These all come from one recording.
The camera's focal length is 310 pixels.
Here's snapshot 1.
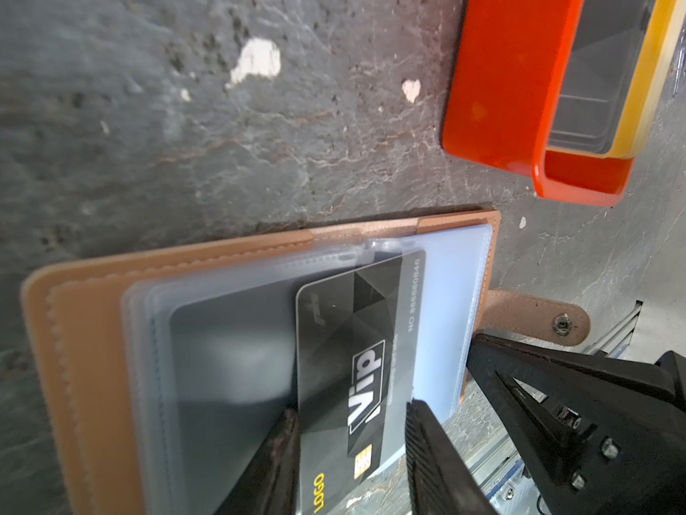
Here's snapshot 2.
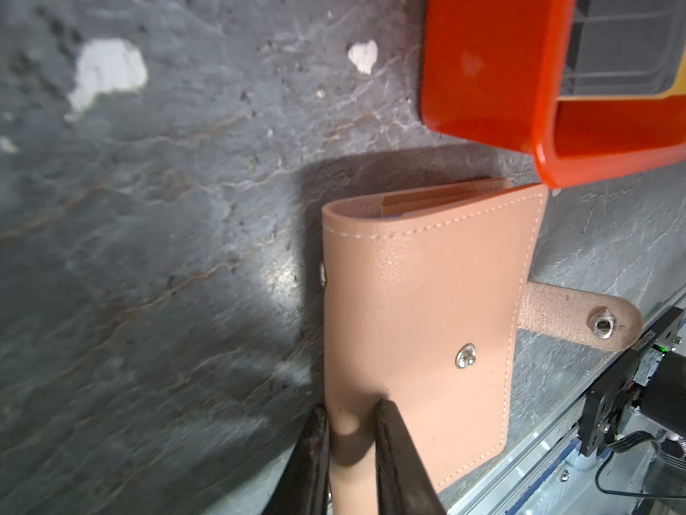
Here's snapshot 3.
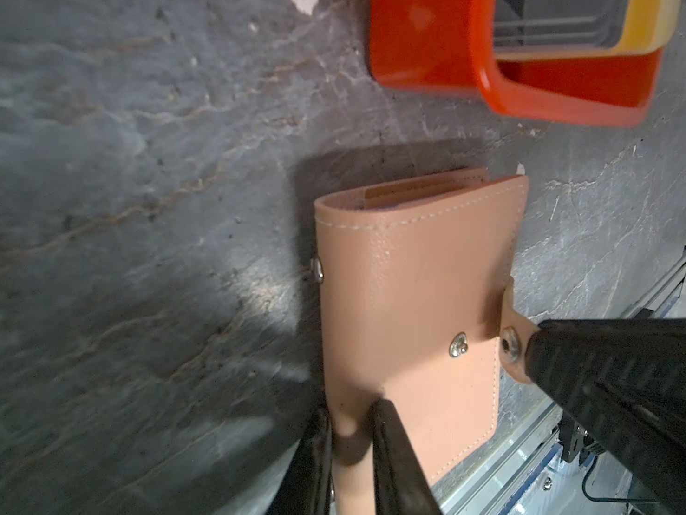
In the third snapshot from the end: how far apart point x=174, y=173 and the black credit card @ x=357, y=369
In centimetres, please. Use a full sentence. Measured point to point, point x=174, y=173 and the black credit card @ x=357, y=369 are 7.5 centimeters apart.
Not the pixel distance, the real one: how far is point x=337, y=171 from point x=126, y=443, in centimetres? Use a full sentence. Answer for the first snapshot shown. Point x=337, y=171 and point x=126, y=443 sit about 8.0 centimeters from each other.
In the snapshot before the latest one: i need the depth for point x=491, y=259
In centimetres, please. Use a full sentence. The depth of point x=491, y=259 is 9.2 centimeters.
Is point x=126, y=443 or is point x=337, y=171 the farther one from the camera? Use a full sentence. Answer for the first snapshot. Of point x=126, y=443 and point x=337, y=171, the one with the larger depth is point x=337, y=171.
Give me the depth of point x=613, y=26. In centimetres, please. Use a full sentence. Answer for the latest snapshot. The distance from the camera to point x=613, y=26 is 7.4 centimeters.
